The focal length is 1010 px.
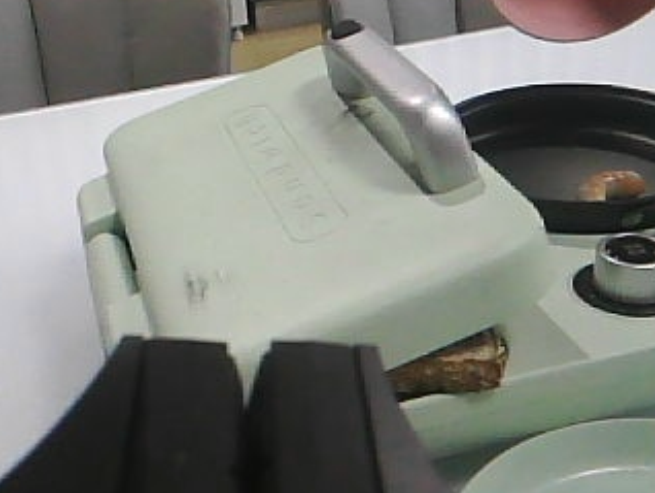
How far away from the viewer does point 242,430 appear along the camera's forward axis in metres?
0.10

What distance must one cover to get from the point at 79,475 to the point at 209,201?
0.40 metres

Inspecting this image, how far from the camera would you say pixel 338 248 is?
1.388ft

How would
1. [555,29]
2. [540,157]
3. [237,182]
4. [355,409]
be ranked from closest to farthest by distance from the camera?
[355,409]
[237,182]
[555,29]
[540,157]

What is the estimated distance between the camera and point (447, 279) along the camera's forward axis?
0.40 m

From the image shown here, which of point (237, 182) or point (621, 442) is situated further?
point (237, 182)

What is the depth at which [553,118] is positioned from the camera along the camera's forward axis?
0.65 m

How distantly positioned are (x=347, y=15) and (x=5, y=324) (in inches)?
31.59

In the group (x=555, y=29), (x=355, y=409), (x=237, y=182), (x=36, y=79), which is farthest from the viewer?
(x=36, y=79)

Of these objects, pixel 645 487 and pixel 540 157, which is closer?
pixel 645 487

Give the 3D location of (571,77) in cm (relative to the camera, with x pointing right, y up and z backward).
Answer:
(20.8, 14.5, -87.8)

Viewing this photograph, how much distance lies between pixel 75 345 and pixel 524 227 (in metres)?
0.28

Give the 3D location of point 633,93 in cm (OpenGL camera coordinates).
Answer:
(18.8, 9.4, -63.7)

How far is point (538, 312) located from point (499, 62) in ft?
1.65

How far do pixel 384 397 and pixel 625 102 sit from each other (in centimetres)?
56.5

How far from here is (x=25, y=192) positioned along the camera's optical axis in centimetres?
75.0

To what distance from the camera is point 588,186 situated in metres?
0.57

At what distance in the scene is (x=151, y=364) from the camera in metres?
0.11

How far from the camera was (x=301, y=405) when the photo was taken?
105 mm

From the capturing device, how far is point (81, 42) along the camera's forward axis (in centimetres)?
130.7

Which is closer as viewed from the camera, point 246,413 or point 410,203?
point 246,413

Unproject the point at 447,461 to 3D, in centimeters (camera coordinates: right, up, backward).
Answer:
(5.2, -9.3, -45.5)

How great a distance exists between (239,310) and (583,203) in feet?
0.66
